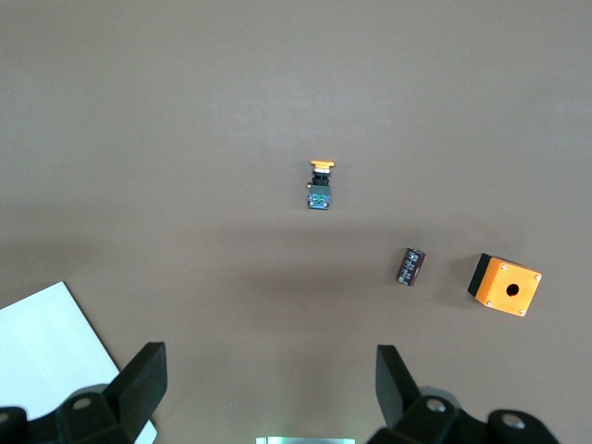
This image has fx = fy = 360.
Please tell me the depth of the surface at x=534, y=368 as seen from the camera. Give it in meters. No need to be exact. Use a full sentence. In camera coordinates, the surface at x=534, y=368 has a depth of 0.67 m.
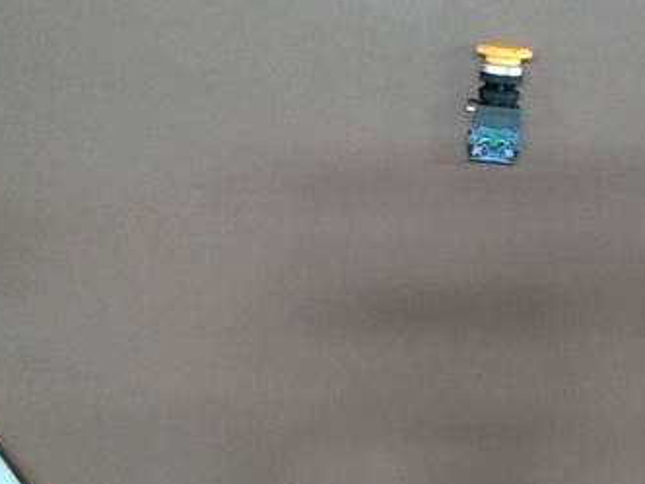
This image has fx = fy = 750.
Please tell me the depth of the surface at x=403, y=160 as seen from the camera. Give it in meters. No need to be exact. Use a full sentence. In camera coordinates, the surface at x=403, y=160 has a depth of 0.55 m.
